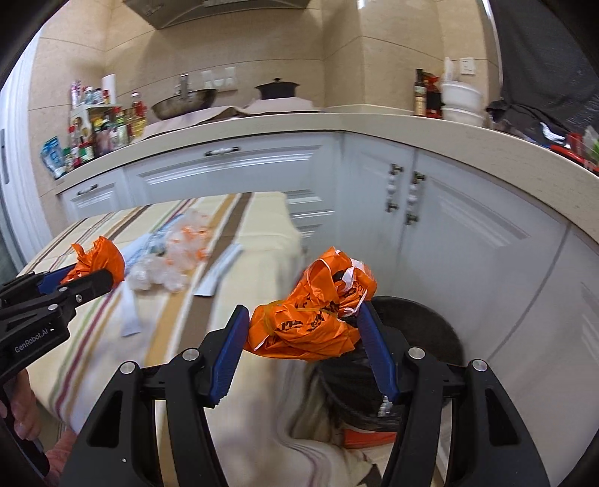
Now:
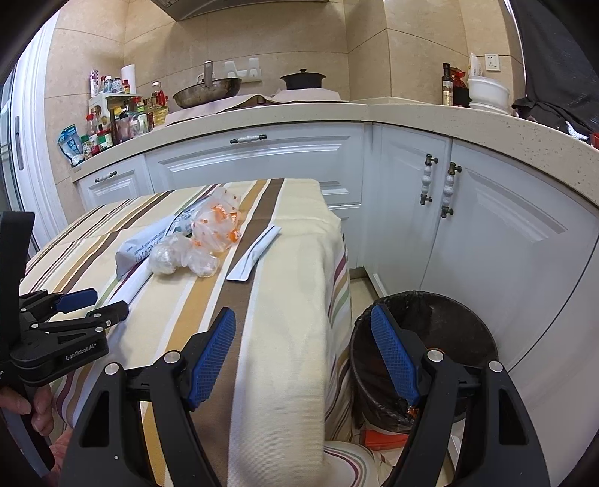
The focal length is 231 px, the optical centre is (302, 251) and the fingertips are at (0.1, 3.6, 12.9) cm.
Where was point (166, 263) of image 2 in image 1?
[143, 281]
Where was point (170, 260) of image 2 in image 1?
[146, 278]
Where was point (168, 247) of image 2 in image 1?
[144, 266]
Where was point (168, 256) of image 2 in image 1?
[144, 275]
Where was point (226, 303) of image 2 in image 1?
[196, 315]
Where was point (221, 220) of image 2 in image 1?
[191, 240]
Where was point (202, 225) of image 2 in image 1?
[173, 245]
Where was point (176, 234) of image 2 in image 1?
[150, 256]
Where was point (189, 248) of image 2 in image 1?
[162, 267]
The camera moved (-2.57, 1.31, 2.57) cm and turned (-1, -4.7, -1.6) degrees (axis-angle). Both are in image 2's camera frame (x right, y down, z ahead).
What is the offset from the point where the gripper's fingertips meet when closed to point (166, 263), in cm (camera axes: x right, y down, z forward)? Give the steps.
Match in image 1: (143, 281)
Lens distortion: too large to triangulate
Depth: about 19.3 cm
Right of the camera: about -13.1 cm
Down from the camera: about 1.1 cm
From the fingertips = (right, down, depth) - fingertips = (-13.1, 1.1, 19.3) - (0.1, 3.6, 12.9) = (-13.2, -2.5, 6.4) cm
Is that point where the fingertips would close? no
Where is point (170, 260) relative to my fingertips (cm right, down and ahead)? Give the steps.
Match in image 1: (146, 278)
Lens distortion: too large to triangulate
Depth: about 19.5 cm
Right of the camera: about -12.7 cm
Down from the camera: about 0.8 cm
From the fingertips = (right, down, depth) - fingertips = (-12.7, 0.8, 19.5) - (0.1, 3.6, 12.9) = (-12.8, -2.8, 6.6) cm
Is that point where the fingertips would close? no
